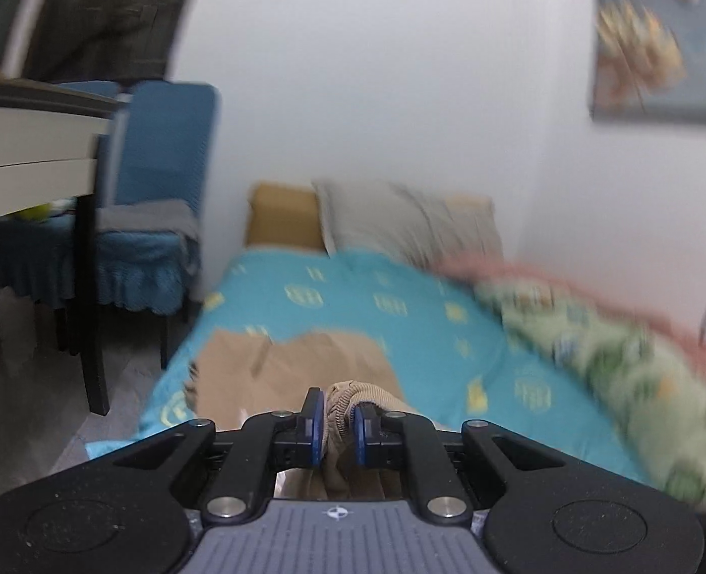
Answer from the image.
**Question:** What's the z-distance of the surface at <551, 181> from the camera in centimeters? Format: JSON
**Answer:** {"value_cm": 135.2}

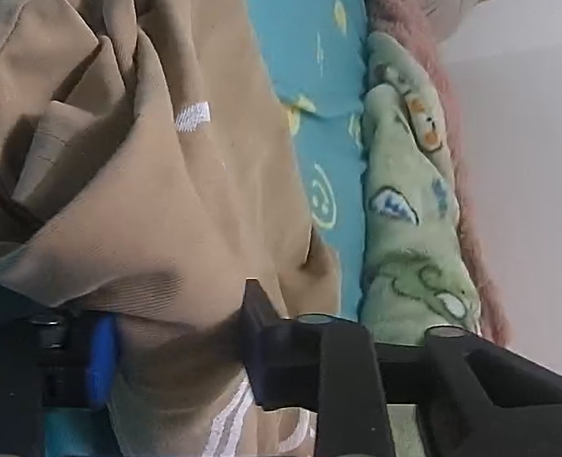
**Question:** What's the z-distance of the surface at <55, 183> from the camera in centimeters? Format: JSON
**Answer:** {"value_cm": 12.8}

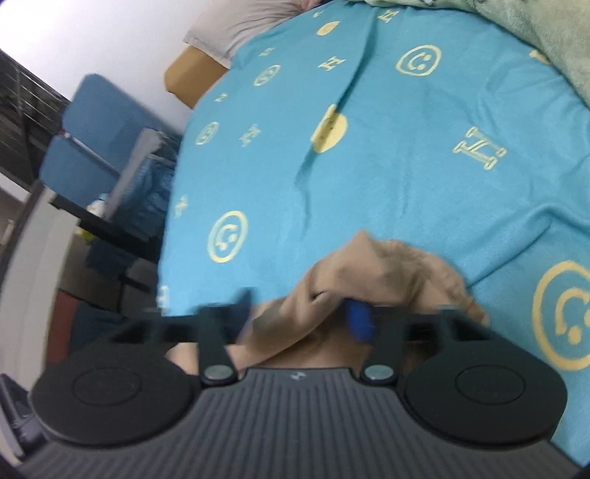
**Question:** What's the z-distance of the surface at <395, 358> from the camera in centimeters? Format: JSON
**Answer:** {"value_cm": 6.1}

